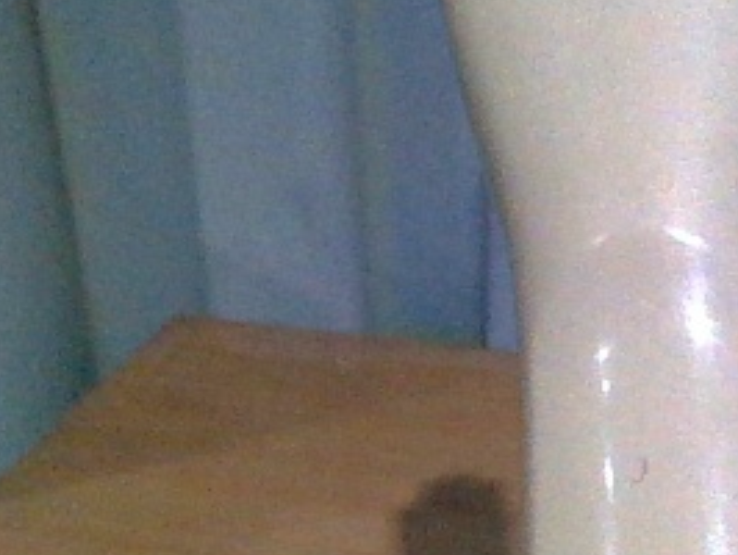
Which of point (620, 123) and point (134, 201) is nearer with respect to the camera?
point (620, 123)

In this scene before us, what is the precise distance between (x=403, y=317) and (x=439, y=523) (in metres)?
0.21

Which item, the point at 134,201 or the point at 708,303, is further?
the point at 134,201

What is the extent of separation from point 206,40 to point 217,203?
0.327ft

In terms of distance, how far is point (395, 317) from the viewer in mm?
742

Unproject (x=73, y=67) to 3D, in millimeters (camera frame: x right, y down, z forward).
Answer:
(-172, -122, 723)

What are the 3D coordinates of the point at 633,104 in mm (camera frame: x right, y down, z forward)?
(21, -13, 86)

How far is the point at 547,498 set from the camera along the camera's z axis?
0.08 meters

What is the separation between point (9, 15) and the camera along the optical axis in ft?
2.30

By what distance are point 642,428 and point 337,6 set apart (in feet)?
2.00

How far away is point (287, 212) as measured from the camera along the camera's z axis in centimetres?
72.5

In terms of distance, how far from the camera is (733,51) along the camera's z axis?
0.284ft

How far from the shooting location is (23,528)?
0.59m

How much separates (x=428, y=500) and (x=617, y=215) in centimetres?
50.6

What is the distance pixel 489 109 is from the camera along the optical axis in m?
0.10

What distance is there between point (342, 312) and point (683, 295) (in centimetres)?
66.5

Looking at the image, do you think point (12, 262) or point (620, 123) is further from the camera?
point (12, 262)

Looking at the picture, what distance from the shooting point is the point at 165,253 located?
758 millimetres

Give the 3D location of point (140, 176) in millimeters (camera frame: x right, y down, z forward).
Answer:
(-139, -61, 740)

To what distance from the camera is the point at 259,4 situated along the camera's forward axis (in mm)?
676

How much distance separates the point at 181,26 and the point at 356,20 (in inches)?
4.03
